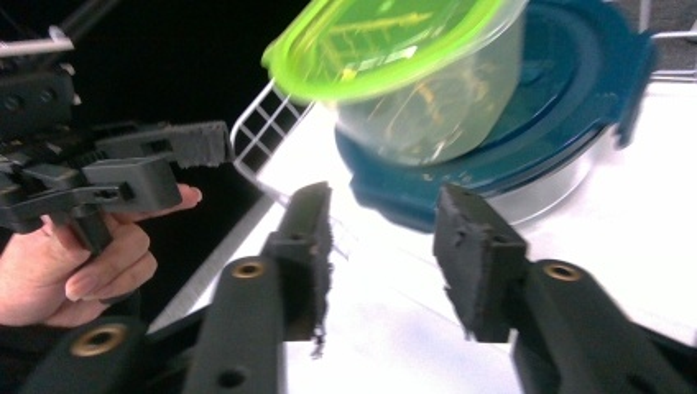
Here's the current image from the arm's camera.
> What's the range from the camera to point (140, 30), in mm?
951 mm.
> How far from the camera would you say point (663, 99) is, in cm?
39.7 cm.
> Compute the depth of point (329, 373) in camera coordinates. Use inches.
16.3 in.
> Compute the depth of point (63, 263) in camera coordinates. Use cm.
21.8 cm.
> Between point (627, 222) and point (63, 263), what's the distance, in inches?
18.1 in.
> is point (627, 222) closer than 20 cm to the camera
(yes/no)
No.
